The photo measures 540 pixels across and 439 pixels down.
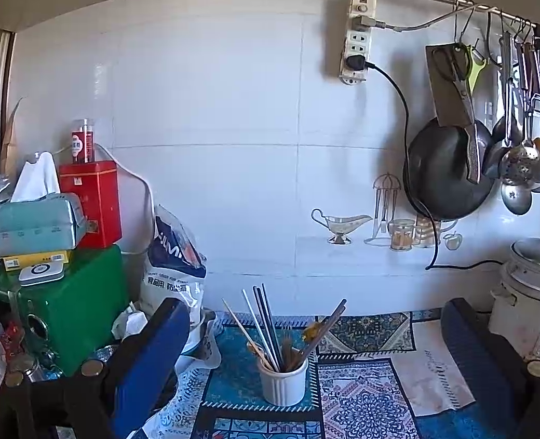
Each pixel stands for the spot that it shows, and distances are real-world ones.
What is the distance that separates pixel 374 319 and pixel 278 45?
668mm

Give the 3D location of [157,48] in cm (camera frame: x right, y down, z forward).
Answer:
(-26.8, -37.9, 61.7)

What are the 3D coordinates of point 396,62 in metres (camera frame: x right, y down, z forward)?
(0.261, -0.336, 0.580)

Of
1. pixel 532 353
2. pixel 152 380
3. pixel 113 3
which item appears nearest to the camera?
pixel 152 380

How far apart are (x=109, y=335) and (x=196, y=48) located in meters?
0.641

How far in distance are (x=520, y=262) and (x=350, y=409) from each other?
1.563 ft

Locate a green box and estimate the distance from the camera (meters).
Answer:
[66,309], 0.473 meters

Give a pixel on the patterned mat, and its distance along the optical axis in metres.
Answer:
(366,429), 0.457 metres

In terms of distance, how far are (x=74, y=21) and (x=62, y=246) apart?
58.2 cm

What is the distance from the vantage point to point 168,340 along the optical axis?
0.371ft

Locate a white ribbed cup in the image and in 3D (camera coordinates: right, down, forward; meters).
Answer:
[284,381], at (0.018, 0.284, 0.509)

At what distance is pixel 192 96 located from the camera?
64.0 centimetres

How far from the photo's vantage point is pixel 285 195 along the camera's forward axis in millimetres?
679

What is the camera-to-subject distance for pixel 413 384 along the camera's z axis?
0.552 metres

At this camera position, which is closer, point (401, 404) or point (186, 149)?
point (401, 404)

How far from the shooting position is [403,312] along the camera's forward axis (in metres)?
0.726

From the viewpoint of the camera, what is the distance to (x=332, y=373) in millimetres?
621

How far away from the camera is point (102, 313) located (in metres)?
0.586

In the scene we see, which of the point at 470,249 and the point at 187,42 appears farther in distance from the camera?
the point at 470,249

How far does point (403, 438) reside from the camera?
16.62 inches
